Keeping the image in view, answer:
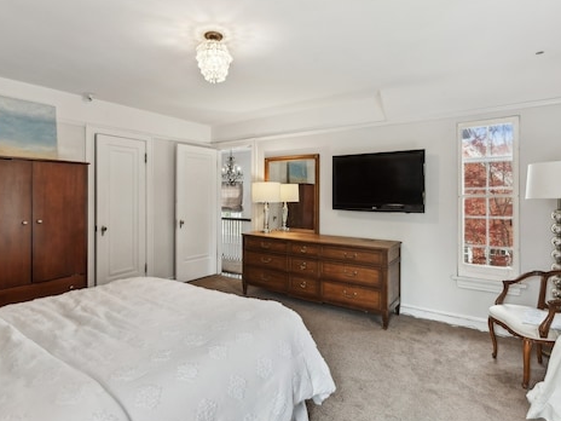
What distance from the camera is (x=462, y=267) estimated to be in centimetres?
352

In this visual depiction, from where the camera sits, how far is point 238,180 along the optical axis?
7.23 m

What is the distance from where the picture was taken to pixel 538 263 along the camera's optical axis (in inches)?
124

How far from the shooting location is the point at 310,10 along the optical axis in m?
1.96

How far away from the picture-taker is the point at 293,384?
1.85 metres

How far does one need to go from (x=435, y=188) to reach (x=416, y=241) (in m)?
0.63

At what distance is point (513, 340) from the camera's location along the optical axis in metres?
3.19

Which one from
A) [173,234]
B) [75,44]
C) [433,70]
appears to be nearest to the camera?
[75,44]

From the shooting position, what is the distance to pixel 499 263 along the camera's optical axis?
3360mm

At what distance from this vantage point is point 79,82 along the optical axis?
3.29 metres

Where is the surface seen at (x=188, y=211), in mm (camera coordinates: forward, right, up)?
(4990, -1414, 3)

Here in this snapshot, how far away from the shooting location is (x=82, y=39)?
7.65ft

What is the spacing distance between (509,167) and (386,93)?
1.41m

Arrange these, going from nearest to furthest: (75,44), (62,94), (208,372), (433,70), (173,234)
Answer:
(208,372)
(75,44)
(433,70)
(62,94)
(173,234)

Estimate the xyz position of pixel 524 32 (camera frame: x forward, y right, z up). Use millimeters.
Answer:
(2229, 1680, 1235)

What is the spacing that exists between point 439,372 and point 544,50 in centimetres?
262

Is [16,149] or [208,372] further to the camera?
[16,149]

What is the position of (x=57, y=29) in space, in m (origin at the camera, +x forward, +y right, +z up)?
(2.18, -1.55, 1.26)

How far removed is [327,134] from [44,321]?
11.5ft

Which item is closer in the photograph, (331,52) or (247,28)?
(247,28)

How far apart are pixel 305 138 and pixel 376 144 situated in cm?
100

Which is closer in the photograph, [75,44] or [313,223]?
[75,44]

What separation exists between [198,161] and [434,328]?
3.85m
